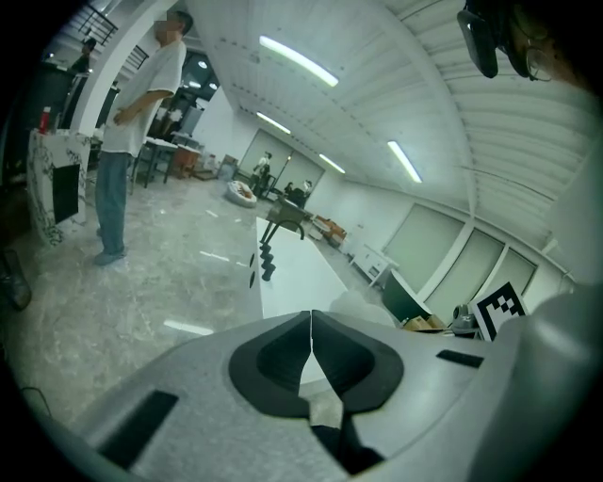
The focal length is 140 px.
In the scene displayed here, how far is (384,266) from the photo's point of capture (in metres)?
3.142

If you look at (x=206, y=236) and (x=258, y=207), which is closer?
(x=206, y=236)

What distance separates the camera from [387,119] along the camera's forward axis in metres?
1.777

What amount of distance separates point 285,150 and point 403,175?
476.8cm

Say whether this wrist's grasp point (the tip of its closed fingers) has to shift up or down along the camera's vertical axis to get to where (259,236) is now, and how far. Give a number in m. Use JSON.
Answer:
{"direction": "up", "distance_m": 0.093}

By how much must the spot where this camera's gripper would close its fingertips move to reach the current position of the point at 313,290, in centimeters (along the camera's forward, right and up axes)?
(74.4, 4.0, -25.1)

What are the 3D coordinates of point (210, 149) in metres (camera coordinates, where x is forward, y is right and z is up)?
(4.418, -3.735, 3.646)

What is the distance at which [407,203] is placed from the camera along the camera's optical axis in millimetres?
3643

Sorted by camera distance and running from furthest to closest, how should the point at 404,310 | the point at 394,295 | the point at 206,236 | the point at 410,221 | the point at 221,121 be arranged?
the point at 221,121, the point at 410,221, the point at 394,295, the point at 404,310, the point at 206,236

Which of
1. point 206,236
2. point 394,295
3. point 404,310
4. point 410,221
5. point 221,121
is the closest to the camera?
point 206,236

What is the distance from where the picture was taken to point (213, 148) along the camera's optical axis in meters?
4.451

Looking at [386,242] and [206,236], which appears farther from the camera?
[386,242]

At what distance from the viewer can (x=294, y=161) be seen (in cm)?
578.0

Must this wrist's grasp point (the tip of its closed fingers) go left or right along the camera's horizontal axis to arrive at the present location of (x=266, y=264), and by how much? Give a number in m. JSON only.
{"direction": "left", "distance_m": 0.219}

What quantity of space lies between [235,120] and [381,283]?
7.683 meters

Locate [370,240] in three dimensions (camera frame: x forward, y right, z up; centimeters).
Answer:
(425.8, 205.6, 3.0)

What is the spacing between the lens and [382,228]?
13.344 ft

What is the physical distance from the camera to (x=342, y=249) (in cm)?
472.9

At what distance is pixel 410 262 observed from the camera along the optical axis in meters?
3.113

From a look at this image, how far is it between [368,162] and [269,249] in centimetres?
424.3

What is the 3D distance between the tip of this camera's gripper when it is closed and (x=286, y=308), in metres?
0.565

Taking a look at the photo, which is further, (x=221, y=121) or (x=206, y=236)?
(x=221, y=121)

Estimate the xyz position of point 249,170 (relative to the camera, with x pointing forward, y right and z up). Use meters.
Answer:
(5.415, -2.368, 2.985)

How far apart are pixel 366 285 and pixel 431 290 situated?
1511 mm

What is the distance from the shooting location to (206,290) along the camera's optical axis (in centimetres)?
101.1

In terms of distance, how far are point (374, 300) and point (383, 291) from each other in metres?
0.353

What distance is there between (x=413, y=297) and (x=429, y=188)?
8.598ft
